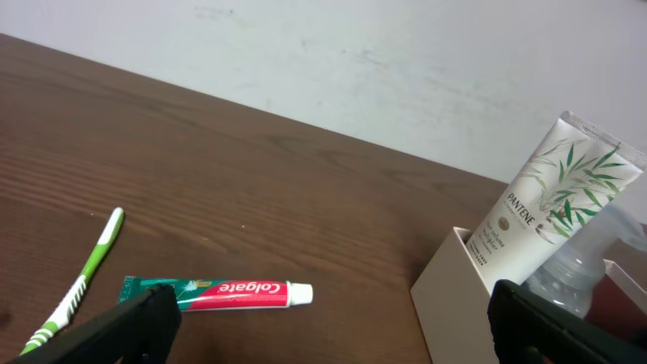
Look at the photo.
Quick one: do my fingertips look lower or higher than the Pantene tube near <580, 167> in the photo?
lower
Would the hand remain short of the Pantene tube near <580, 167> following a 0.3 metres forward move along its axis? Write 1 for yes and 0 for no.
0
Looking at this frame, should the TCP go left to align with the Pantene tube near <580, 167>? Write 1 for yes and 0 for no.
0
